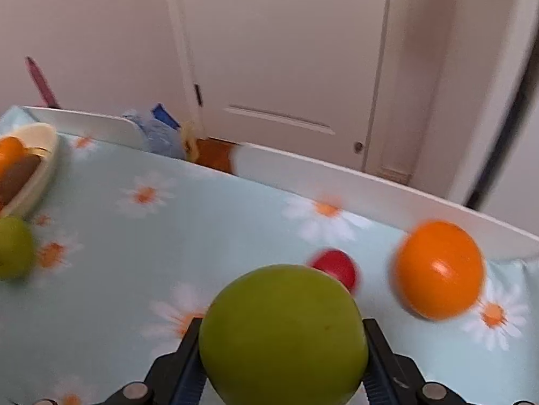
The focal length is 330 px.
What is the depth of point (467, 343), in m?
0.180
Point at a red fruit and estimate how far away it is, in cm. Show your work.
Pixel: (333, 261)
Edge pixels: (318, 254), (358, 279)
Span in the image = √((358 − 318)² + (279 − 254)²) = 47 px
Real span ≈ 2.8 cm
Distance from the camera = focal length × real span ÷ span in the image = 330 × 2.8 ÷ 47 = 19.7 cm
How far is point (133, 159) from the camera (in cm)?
29.1
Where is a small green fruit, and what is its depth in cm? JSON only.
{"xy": [282, 334], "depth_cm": 8.5}
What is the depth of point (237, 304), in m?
0.093
